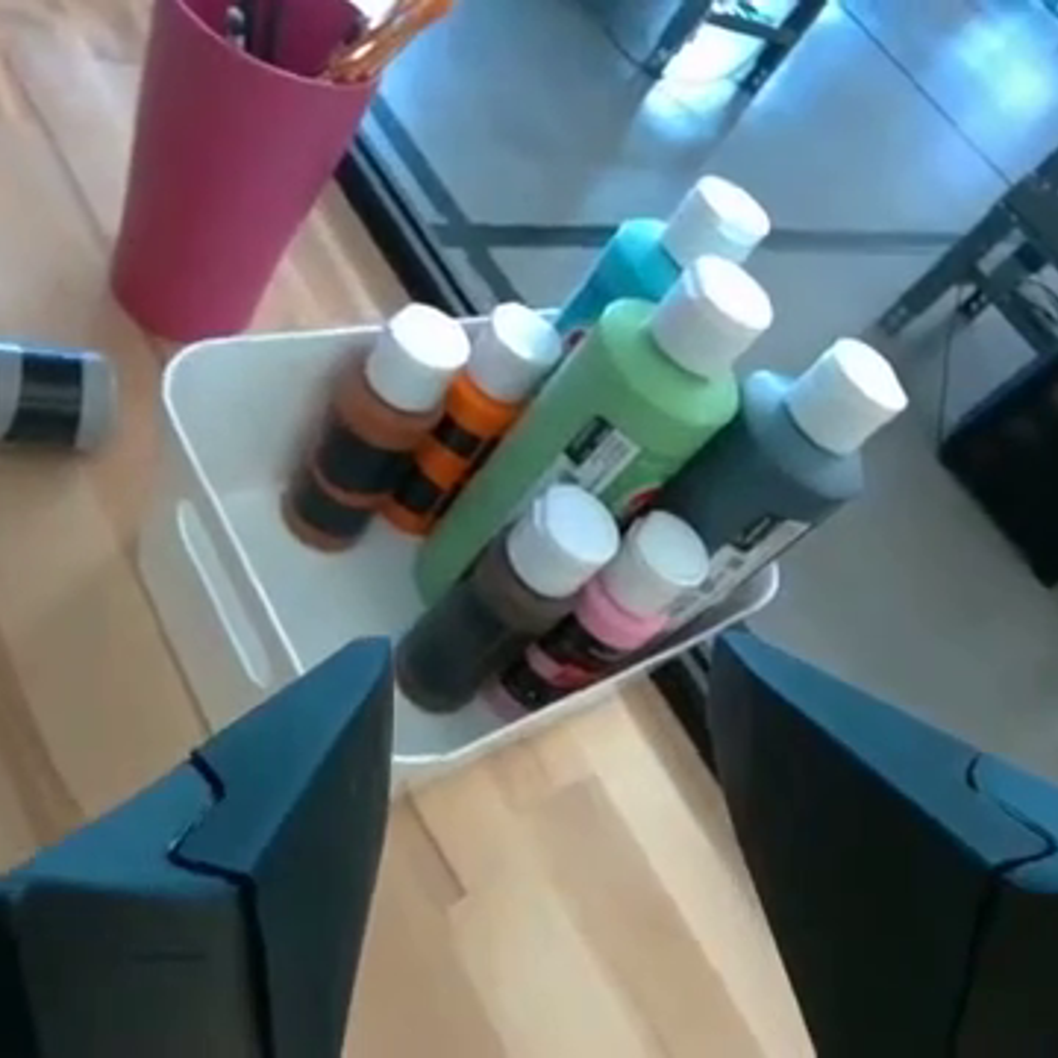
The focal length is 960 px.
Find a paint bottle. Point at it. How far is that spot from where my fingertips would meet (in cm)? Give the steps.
Where the fingertips would meet: pixel (575, 684), depth ≈ 10.9 cm
Paint bottle: pixel (509, 601), depth ≈ 28.8 cm
Forward = object depth - fingertip depth = 28.8 - 10.9 = 17.9 cm
Right of the fingertips ≈ -0.2 cm
Down from the fingertips ≈ 0.5 cm
Total distance = √(forward² + right² + down²) = √(17.9² + (-0.2)² + 0.5²) = 17.9 cm
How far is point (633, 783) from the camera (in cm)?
36.8
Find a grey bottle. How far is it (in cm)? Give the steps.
Location: (771, 474)
Edge pixels: (726, 431), (806, 532)
Size in the image = √((806 - 726)² + (532 - 431)²) = 129 px
Physical size ≈ 4.1 cm
Depth = focal length · physical size / size in the image = 960 · 4.1 / 129 = 30.5 cm
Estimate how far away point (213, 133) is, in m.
0.310
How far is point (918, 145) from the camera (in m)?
3.920
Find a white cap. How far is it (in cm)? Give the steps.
Location: (844, 395)
Edge pixels: (809, 436), (886, 359)
Size in the image = √((886 - 809)² + (436 - 359)²) = 109 px
Physical size ≈ 3.3 cm
Depth = focal length · physical size / size in the image = 960 · 3.3 / 109 = 29.1 cm
